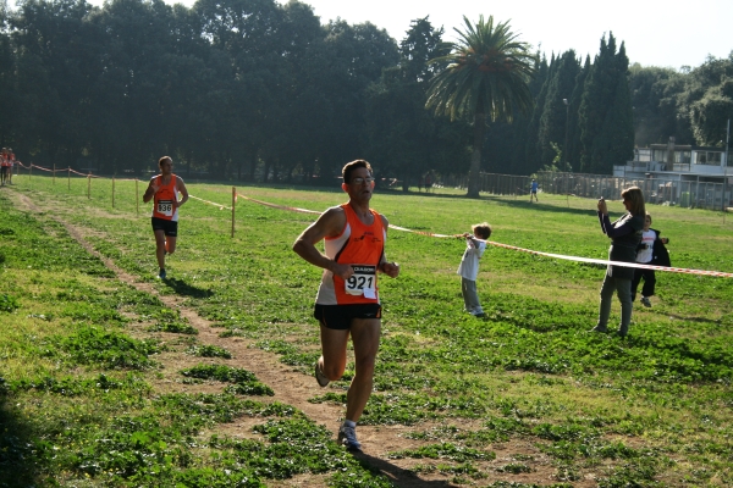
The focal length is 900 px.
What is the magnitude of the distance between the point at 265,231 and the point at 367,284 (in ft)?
61.7

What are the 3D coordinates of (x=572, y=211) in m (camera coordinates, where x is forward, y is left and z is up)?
(51.88, -11.81, 1.86)

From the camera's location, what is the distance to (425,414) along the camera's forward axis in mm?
7457

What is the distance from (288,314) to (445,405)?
4509mm

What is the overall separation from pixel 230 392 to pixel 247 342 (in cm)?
243

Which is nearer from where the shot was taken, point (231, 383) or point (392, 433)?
point (392, 433)

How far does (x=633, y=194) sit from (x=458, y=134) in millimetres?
67996

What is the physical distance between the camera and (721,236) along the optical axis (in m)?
34.8

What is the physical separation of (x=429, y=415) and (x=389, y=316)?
15.8 ft

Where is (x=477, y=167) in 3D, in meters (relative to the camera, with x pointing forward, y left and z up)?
(70.06, -8.56, 5.91)

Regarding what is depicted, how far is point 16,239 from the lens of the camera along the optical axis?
1820 cm

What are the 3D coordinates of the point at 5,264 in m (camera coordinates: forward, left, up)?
(14.48, 5.78, -0.32)

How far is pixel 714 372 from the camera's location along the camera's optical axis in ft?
31.5

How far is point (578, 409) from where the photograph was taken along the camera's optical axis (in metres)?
7.89

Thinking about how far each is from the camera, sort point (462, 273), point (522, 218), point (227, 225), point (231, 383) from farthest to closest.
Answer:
point (522, 218) > point (227, 225) > point (462, 273) > point (231, 383)

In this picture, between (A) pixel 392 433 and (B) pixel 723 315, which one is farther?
(B) pixel 723 315

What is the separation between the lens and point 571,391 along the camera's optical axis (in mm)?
8602

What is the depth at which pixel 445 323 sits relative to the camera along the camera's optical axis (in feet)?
38.8

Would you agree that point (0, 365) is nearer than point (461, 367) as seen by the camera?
Yes

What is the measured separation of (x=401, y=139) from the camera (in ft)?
259

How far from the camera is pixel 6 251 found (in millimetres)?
15930

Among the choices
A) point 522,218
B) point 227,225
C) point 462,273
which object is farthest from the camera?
point 522,218

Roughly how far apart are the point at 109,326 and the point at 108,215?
1805cm
